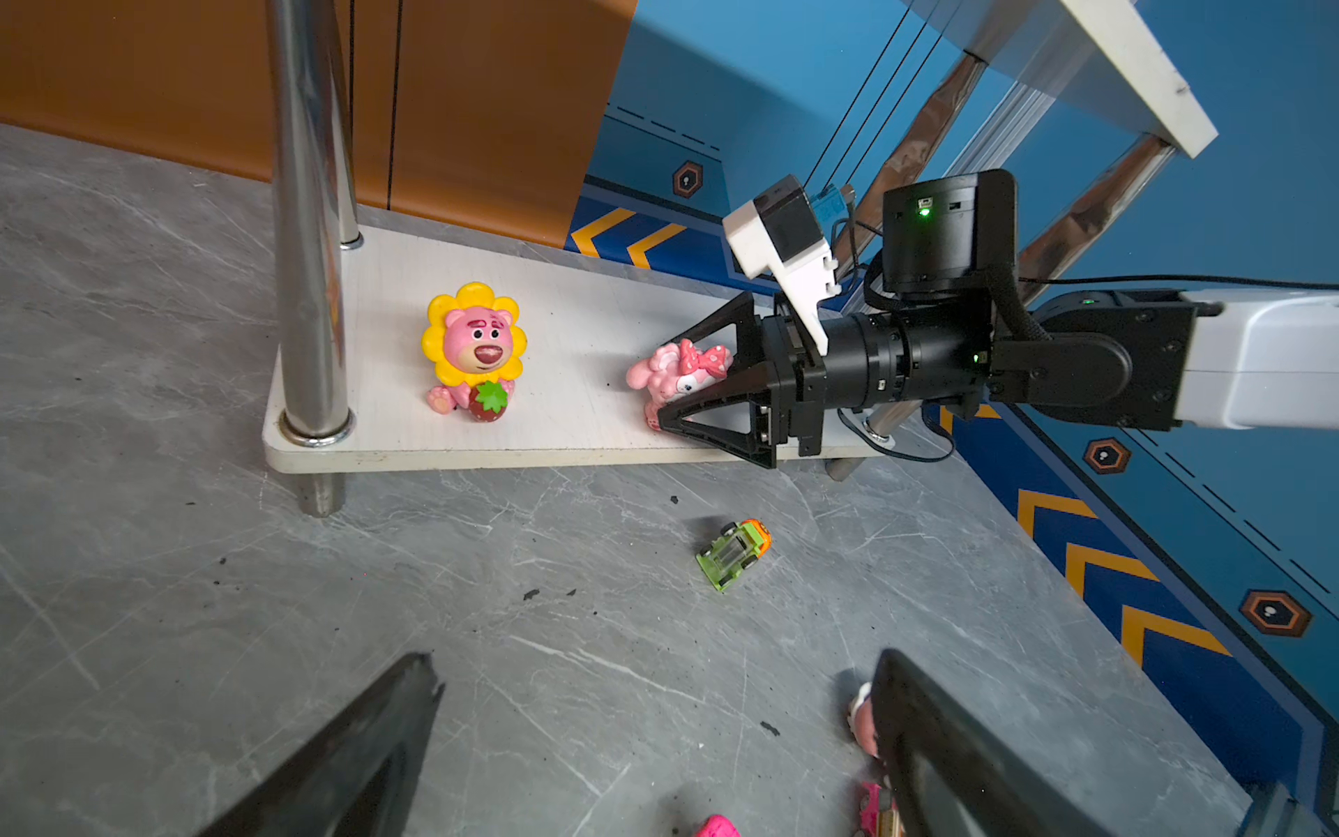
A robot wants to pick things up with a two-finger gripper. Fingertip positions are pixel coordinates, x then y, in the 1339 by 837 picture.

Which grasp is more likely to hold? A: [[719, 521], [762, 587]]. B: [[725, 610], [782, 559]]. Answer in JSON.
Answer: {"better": "A", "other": "slips"}

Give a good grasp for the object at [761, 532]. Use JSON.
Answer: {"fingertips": [[710, 525], [754, 588]]}

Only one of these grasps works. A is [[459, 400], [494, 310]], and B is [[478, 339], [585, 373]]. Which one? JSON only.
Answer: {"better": "A", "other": "finger_hits_object"}

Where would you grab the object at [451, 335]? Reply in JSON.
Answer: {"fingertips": [[402, 336], [539, 371]]}

